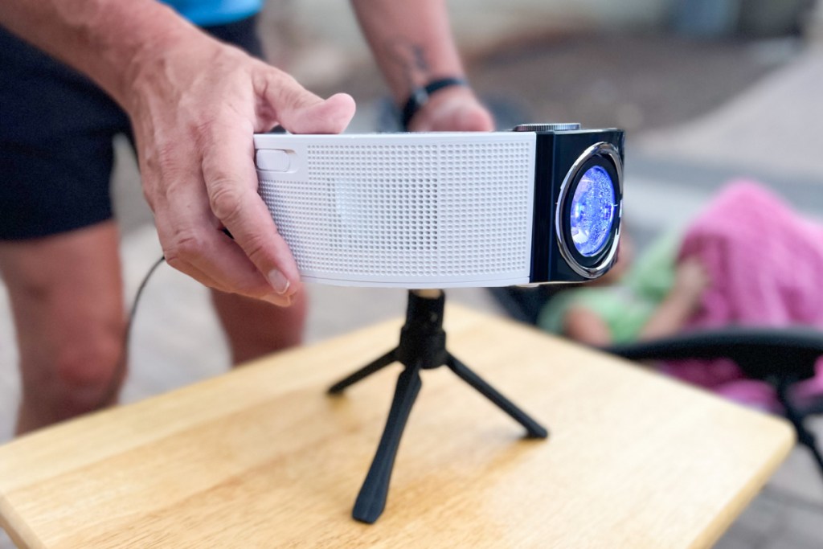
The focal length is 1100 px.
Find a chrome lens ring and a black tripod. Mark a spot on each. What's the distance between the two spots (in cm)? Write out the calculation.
Chrome lens ring: at (568, 196), depth ≈ 57.1 cm
Black tripod: at (409, 383), depth ≈ 65.3 cm
Difference in the image plane ≈ 13.4 cm
Depth difference = 65.3 - 57.1 = 8.2 cm
Distance = sqrt(difference in the image plane^2 + depth difference^2) = sqrt(13.4^2 + 8.2^2) = 15.7 cm
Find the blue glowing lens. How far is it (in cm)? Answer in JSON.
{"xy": [592, 211], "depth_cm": 59.3}
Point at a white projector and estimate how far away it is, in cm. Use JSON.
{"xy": [447, 206], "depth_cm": 55.6}
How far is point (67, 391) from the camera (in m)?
0.86
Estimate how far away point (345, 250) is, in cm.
57.1
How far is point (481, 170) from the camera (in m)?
0.55
